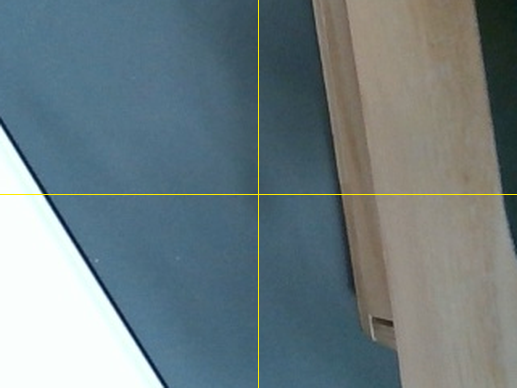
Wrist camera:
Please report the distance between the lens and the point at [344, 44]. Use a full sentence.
Seen from the camera, the point at [344, 44] lies at a depth of 380 mm.

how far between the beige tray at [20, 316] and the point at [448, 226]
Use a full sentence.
A string stretched from the beige tray at [20, 316] to the point at [448, 226] would measure 234 mm.

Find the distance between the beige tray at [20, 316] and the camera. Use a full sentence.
In camera coordinates, the beige tray at [20, 316] has a depth of 332 mm.

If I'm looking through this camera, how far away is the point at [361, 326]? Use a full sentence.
Looking through the camera, the point at [361, 326] is about 418 mm away.

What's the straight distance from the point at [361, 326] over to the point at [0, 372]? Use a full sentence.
Going straight from the point at [361, 326] to the point at [0, 372] covers 223 mm.

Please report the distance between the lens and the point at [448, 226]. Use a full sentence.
The camera sees the point at [448, 226] at a depth of 207 mm.

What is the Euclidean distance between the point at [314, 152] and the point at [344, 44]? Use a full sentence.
The vector from the point at [314, 152] to the point at [344, 44] has a length of 73 mm.

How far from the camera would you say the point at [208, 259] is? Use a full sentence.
The estimated depth of the point at [208, 259] from the camera is 378 mm.

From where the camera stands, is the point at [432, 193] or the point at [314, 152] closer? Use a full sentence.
Between the point at [432, 193] and the point at [314, 152], the one more in the foreground is the point at [432, 193].

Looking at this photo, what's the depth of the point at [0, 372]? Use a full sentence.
The range from the camera to the point at [0, 372] is 328 mm.

